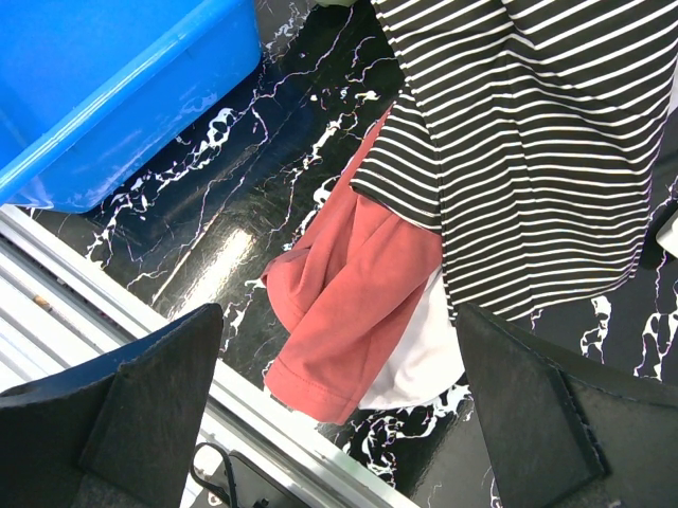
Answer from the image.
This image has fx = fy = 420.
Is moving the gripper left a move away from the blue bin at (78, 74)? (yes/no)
No.
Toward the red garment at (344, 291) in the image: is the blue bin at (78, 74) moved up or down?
Down.
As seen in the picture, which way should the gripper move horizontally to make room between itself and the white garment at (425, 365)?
Left.
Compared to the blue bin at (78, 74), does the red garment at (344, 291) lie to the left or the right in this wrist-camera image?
Right.
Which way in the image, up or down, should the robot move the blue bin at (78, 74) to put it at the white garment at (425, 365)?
Down.
